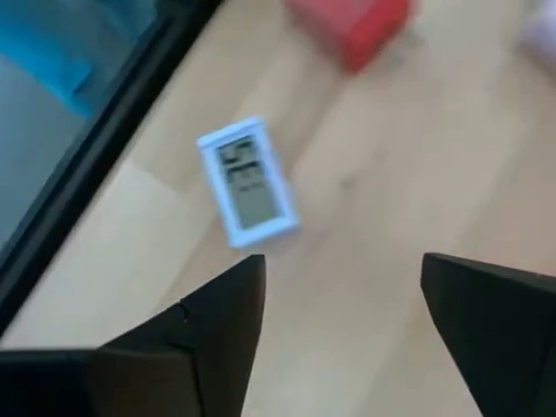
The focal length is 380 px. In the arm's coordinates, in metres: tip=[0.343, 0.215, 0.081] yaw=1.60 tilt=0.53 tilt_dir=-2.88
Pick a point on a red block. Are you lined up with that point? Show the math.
Red block: at (352, 24)
Where the gripper would land: (356, 270)
Gap right in the image ≈ 0.000 m
Gap up in the image ≈ 0.121 m
Image right, in the arm's axes = (cos(yaw), sin(yaw)) = (cos(1.60), sin(1.60)) = (-0.029, 1.000)
Image up, in the arm's axes = (-sin(yaw), cos(yaw)) = (-1.000, -0.029)
Move = gap right × image right + gap up × image up = 0.000 × (-0.029, 1.000) + 0.121 × (-1.000, -0.029) = (-0.121, -0.004) m
Goal = tip + move = (0.343, 0.215) + (-0.121, -0.004) = (0.222, 0.211) m
Length of the move = √((-0.121)² + (-0.004)²) = 0.121 m
Lined up (within 0.02 m)? 0.121 ≥ 0.02, so no
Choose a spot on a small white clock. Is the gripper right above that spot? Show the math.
Small white clock: at (243, 172)
Where the gripper would land: (356, 270)
Gap right in the image ≈ -0.059 m
Gap up in the image ≈ 0.051 m
Image right, in the arm's axes = (cos(yaw), sin(yaw)) = (cos(1.60), sin(1.60)) = (-0.029, 1.000)
Image up, in the arm's axes = (-sin(yaw), cos(yaw)) = (-1.000, -0.029)
Move = gap right × image right + gap up × image up = -0.059 × (-0.029, 1.000) + 0.051 × (-1.000, -0.029) = (-0.049, -0.060) m
Goal = tip + move = (0.343, 0.215) + (-0.049, -0.060) = (0.294, 0.155) m
Length of the move = √((-0.049)² + (-0.060)²) = 0.077 m
Lined up (within 0.02 m)? 0.077 ≥ 0.02, so no
